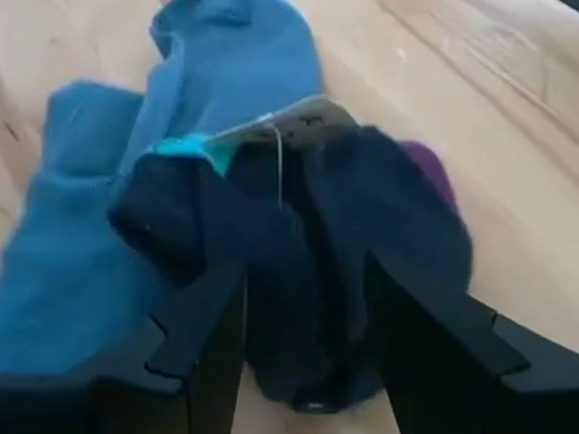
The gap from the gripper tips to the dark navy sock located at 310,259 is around 0.4 inches.
